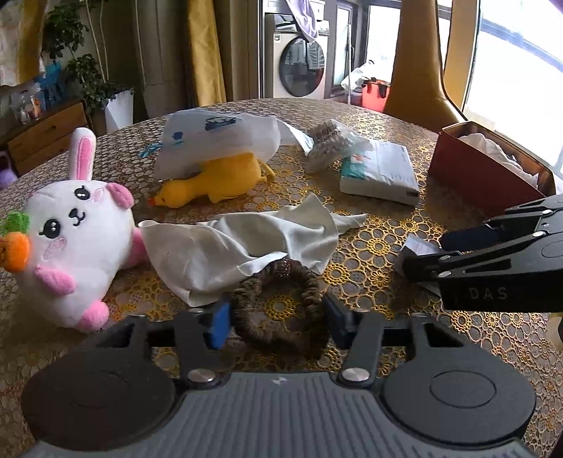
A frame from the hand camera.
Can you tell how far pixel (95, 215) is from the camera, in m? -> 0.134 m
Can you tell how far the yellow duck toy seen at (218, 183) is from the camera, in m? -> 0.235 m
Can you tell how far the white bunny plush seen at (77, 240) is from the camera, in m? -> 0.119 m
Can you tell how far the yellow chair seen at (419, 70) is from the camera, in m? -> 0.567 m
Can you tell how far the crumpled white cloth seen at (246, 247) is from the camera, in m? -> 0.182 m
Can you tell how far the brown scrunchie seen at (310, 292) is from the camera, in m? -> 0.153 m
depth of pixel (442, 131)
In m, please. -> 0.259 m
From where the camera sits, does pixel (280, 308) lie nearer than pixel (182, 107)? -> Yes
